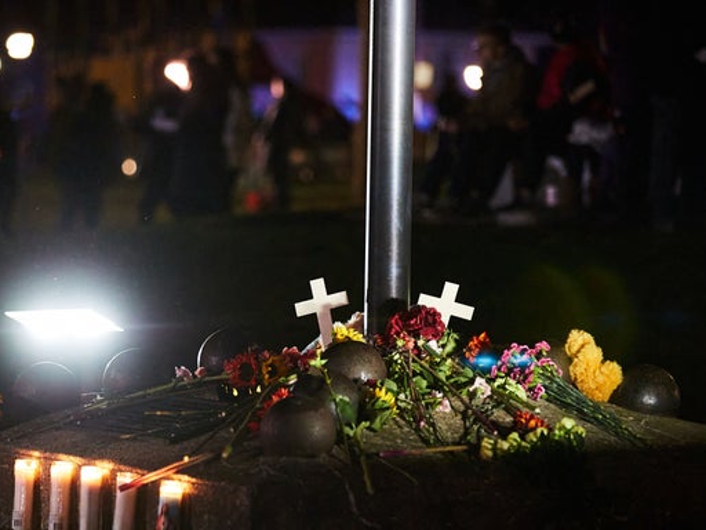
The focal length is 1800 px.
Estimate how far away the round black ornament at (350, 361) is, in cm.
800.4
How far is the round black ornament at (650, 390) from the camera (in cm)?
881.2
